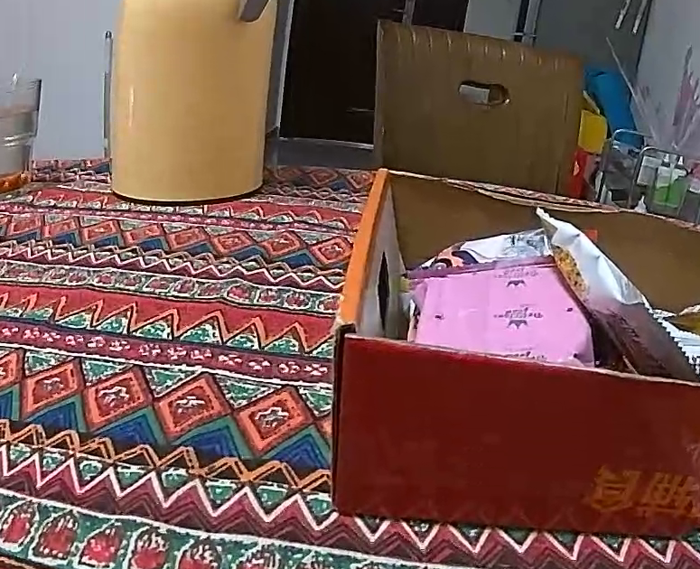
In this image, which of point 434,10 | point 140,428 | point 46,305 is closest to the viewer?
point 140,428

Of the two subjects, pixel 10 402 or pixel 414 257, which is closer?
pixel 10 402

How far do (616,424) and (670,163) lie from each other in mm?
1898

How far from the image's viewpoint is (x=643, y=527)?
21.3cm

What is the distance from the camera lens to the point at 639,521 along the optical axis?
21.2 centimetres

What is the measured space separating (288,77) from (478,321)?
473.4 cm

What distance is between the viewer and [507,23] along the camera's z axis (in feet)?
14.461

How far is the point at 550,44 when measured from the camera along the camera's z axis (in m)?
2.802

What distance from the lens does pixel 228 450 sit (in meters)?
0.253

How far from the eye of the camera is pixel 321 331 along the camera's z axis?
35.4 cm

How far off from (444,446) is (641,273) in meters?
0.260

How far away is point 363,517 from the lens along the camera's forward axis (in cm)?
22.3

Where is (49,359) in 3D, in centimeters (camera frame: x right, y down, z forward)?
(-14.9, 3.0, 30.8)

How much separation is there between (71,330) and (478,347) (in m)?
0.221

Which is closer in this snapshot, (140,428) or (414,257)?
(140,428)

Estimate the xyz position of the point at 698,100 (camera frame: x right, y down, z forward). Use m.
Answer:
(1.165, -0.694, 2.078)

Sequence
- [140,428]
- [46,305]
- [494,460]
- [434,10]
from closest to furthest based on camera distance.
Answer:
[494,460], [140,428], [46,305], [434,10]

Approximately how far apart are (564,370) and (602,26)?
301.1 centimetres

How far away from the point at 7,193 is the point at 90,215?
0.130 metres

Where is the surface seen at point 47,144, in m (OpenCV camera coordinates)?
(-1.333, -0.657, 2.729)

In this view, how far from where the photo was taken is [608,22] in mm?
2738

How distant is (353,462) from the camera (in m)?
0.213

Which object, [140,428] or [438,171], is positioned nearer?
[140,428]
